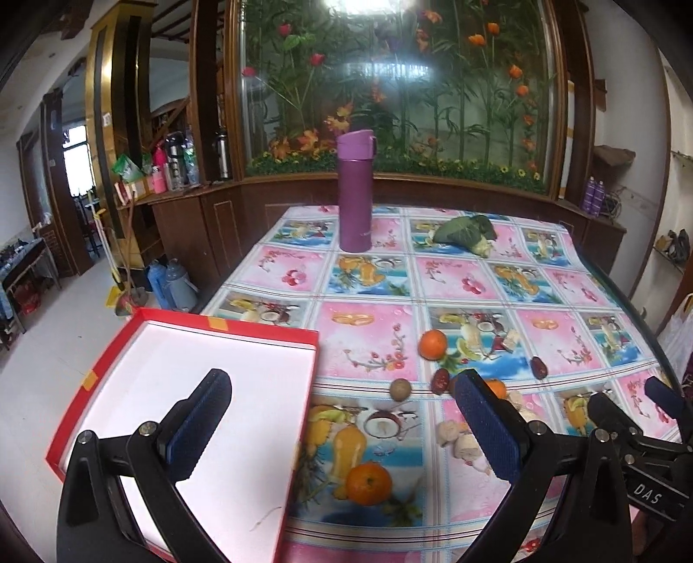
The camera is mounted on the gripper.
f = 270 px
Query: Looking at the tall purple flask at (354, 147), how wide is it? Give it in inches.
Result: approximately 2.3in
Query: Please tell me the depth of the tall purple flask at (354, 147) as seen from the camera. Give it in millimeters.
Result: approximately 388mm
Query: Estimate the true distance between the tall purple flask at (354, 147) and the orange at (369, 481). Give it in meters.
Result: approximately 0.437m
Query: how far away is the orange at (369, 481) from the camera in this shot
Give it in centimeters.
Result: approximately 15.5cm
